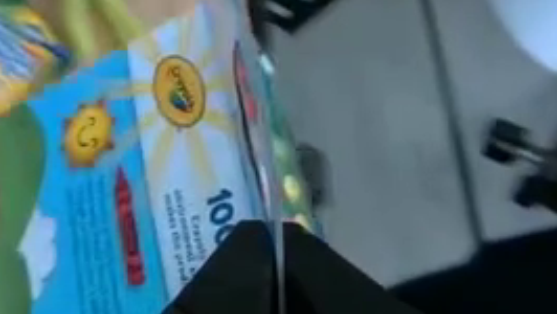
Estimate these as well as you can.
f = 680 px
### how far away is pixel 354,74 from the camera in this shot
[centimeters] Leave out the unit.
240

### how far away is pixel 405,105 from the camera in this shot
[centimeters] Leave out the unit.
253

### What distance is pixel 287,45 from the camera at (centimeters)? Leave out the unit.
220

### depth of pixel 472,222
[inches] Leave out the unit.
98

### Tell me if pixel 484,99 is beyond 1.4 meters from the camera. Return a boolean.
true

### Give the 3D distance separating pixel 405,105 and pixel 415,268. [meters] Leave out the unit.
0.65

